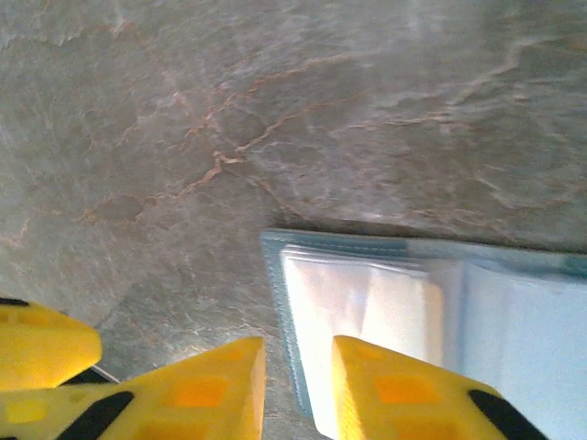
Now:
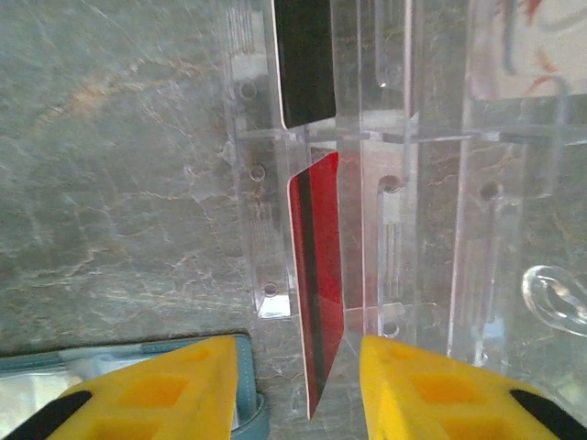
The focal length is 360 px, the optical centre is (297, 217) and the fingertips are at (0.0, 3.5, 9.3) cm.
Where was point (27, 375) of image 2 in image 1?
[364, 264]
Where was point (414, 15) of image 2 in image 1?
out of view
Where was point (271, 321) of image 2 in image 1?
out of view
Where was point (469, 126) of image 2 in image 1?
out of view
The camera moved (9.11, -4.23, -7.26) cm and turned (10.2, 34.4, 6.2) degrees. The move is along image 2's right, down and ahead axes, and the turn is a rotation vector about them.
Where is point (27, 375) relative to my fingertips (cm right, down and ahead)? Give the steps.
In image 1: (364, 264)
Lens distortion: small
Corrected for the turn = (364, 264) rotated by (-10.2, -34.4, -6.2) degrees = (145, 344)
Disparity in x = 145 - 27 = 118 px
Pixels from centre = 145 - 297 = -152 px
Depth = (focal length * move right - pixels from centre * move ahead) / disparity = (360 * 9.11 - (-152) * (-7.26)) / 118 = (3279.6 - 1103.52) / 118 = 2176.08 / 118 = 18.4 cm
Right of the camera ~ -14.0 cm
Down from the camera ~ 8.2 cm
From the fingertips = (right, down, depth) - fingertips = (-14.0, 8.2, 18.4) - (0.0, 3.5, 9.3) = (-14.0, 4.7, 9.1) cm
Between the fingers? no
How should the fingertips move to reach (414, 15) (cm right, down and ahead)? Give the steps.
In image 1: out of view, so can't triangulate
Estimated depth ~ 15.4 cm
Right of the camera ~ 5.1 cm
Down from the camera ~ -8.8 cm
From the fingertips = (right, down, depth) - fingertips = (5.1, -8.8, 15.4) - (0.0, 3.5, 9.3) = (5.1, -12.3, 6.1) cm
Between the fingers? no
